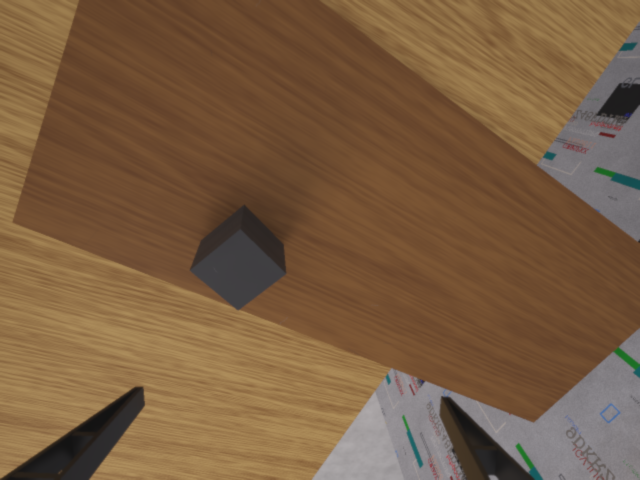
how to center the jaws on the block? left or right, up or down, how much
39 millimetres to the left, 32 millimetres up
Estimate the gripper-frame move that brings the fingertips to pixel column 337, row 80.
19 millimetres to the right, 137 millimetres up, 111 millimetres forward
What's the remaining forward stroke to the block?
88 millimetres
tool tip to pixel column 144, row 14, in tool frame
84 millimetres to the left, 165 millimetres up, 87 millimetres forward
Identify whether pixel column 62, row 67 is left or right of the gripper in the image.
left
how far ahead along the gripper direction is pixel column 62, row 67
87 millimetres
